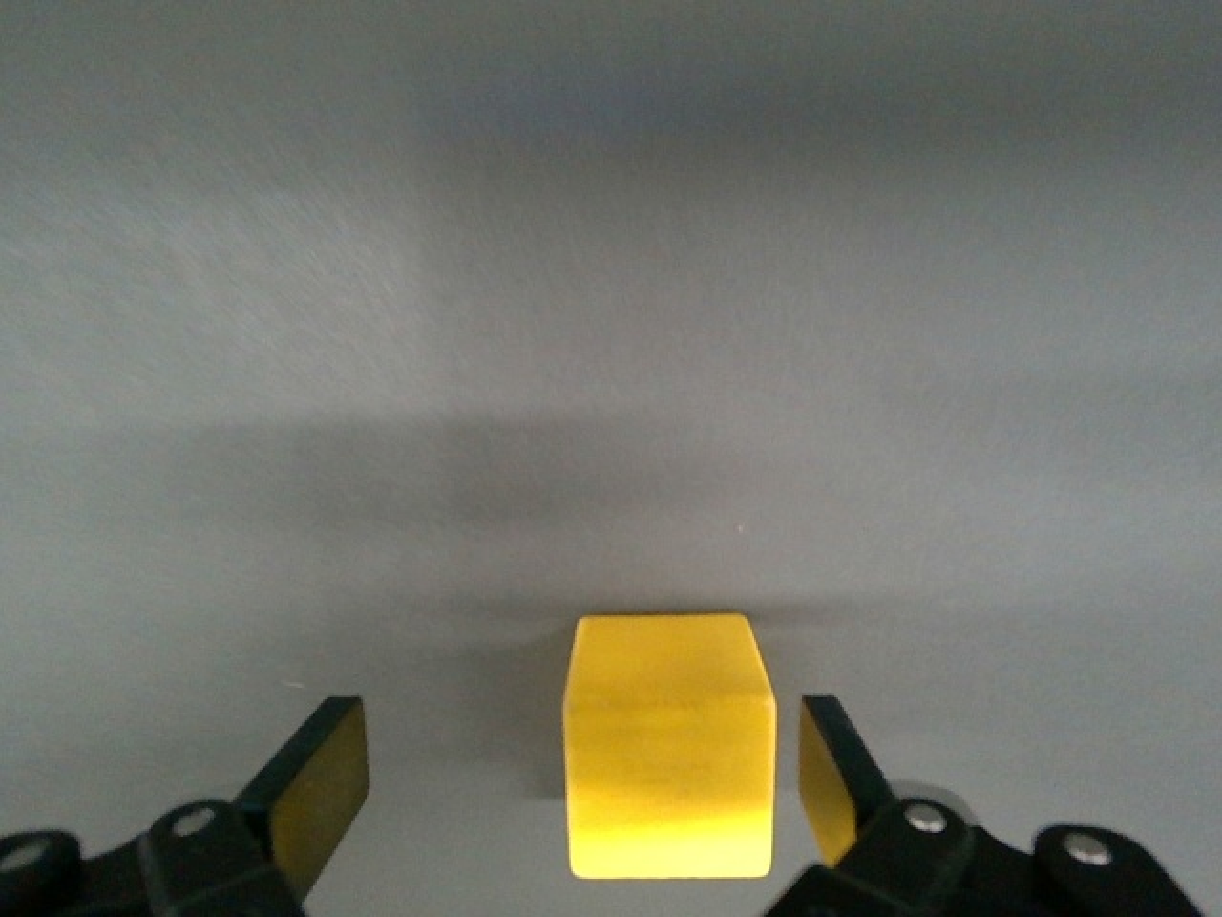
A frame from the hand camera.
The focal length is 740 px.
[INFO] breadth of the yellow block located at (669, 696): 5 centimeters
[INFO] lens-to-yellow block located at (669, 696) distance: 17 centimeters
